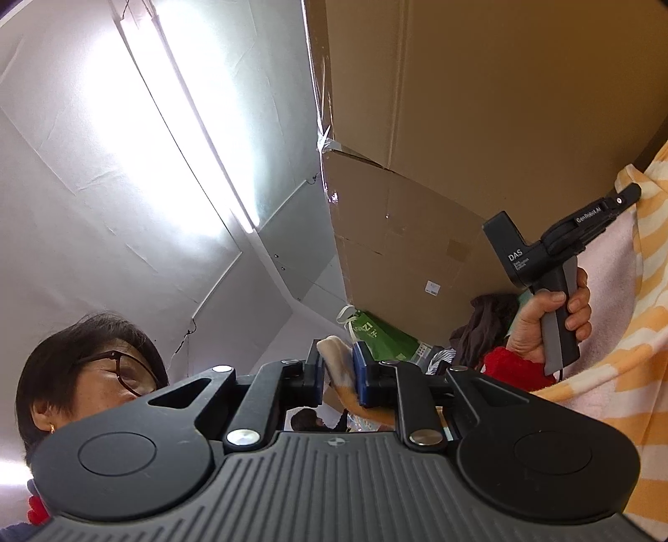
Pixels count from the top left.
point [121, 107] distance to camera (meters): 0.7
the green bag near [384, 338] distance to camera (meters): 1.3
point [208, 334] distance to camera (meters): 1.7
